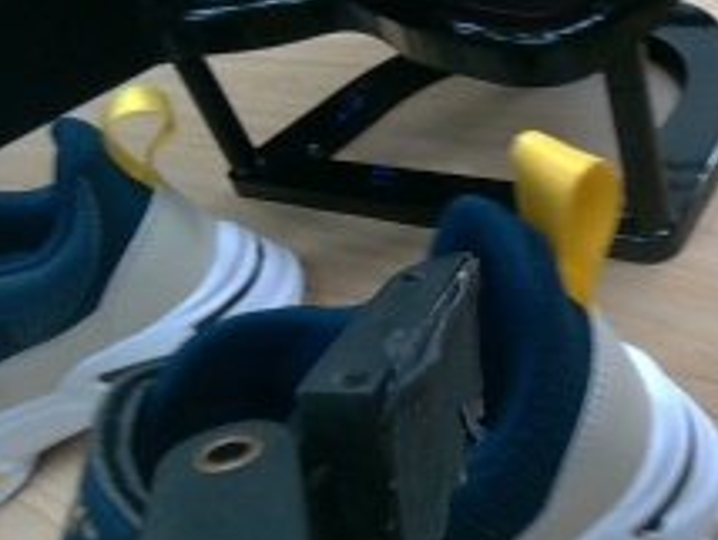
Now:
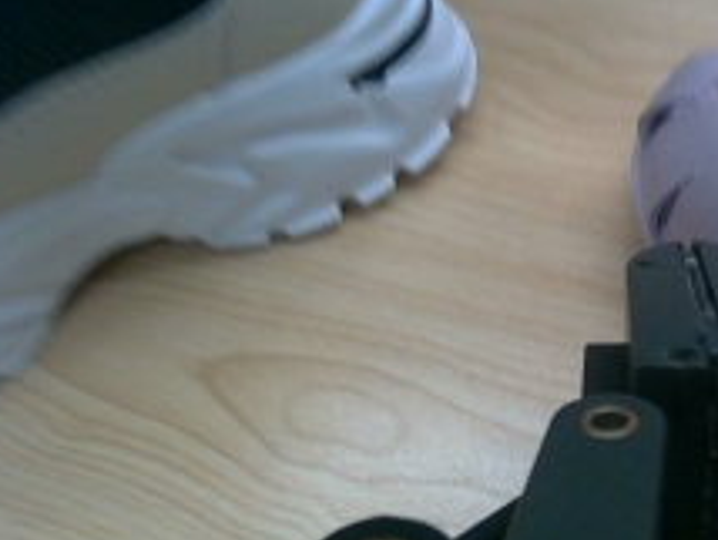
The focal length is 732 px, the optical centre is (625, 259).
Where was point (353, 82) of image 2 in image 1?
[637, 533]
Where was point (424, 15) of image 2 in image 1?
[689, 457]
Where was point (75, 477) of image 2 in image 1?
out of view
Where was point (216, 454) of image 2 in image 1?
out of view
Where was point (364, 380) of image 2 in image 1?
out of view
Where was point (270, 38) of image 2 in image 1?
[577, 521]
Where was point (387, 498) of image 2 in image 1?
out of view
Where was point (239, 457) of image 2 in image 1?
out of view
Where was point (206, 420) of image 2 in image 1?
out of view
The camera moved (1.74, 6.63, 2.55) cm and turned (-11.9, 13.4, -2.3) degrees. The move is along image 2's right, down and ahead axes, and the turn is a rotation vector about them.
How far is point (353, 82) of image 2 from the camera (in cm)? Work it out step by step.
In image 1: (637, 533)
Lens distortion: small
Corrected for the turn = (637, 533) rotated by (11.9, -13.4, 2.3) degrees = (459, 371)
Parallax in y = 371 - 82 = 289 px
Pixels from centre = 371 - 259 = 112 px
Depth = (focal length * move down - pixels from centre * move ahead) / parallax = (732 * 6.63 - 112 * 2.55) / 289 = (4853.16 - 285.6) / 289 = 4567.56 / 289 = 15.8 cm
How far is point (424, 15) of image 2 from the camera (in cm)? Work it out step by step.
In image 1: (689, 457)
Lens distortion: small
Corrected for the turn = (689, 457) rotated by (11.9, -13.4, 2.3) degrees = (512, 300)
Parallax in y = 300 - 15 = 285 px
Pixels from centre = 300 - 259 = 41 px
Depth = (focal length * move down - pixels from centre * move ahead) / parallax = (732 * 6.63 - 41 * 2.55) / 285 = (4853.16 - 104.55) / 285 = 4748.61 / 285 = 16.7 cm
